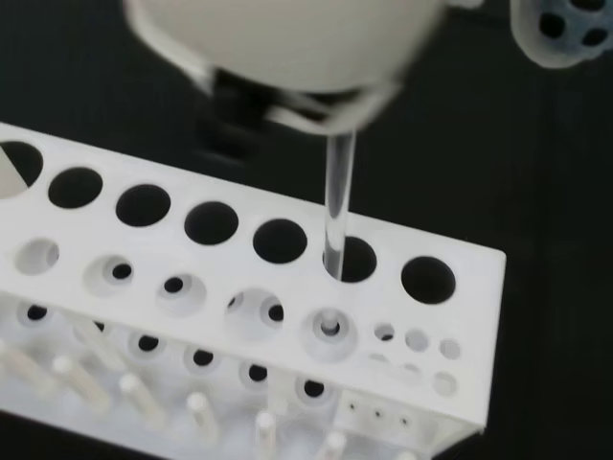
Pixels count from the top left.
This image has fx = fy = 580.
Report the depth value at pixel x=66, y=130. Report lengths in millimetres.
360mm
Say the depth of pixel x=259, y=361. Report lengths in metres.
0.213m
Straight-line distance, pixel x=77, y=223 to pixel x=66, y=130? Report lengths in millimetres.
152mm
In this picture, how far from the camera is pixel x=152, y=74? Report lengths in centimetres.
38.5cm
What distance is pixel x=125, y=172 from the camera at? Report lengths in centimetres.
24.5cm
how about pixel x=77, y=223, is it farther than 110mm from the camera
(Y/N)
Y
